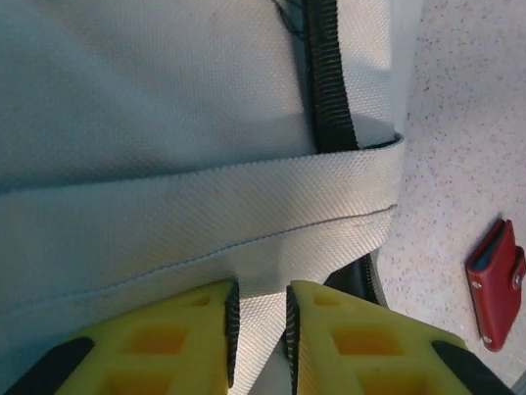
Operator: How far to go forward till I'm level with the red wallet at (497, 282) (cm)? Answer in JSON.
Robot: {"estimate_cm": 18.4}
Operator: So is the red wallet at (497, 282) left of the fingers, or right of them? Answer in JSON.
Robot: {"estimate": "right"}
